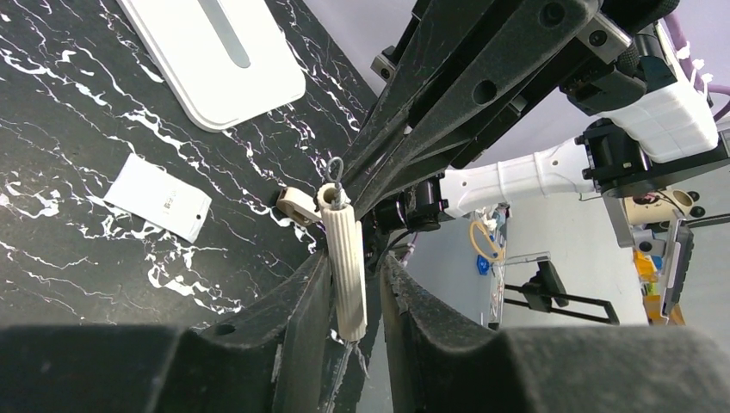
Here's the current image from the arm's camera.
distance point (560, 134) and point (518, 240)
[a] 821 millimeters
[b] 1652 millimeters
[b] 1652 millimeters
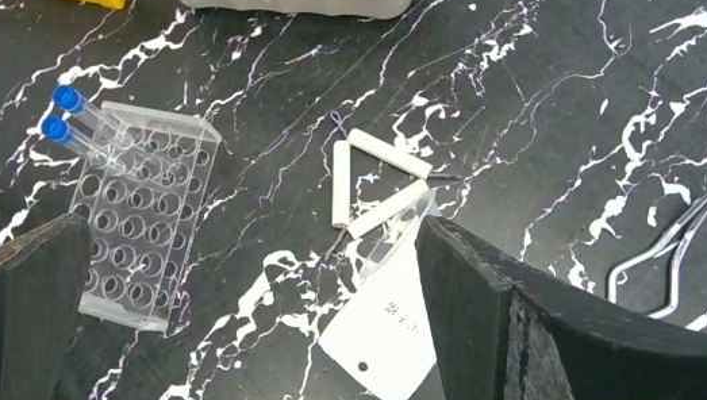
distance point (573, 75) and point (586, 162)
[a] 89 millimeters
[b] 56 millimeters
[b] 56 millimeters
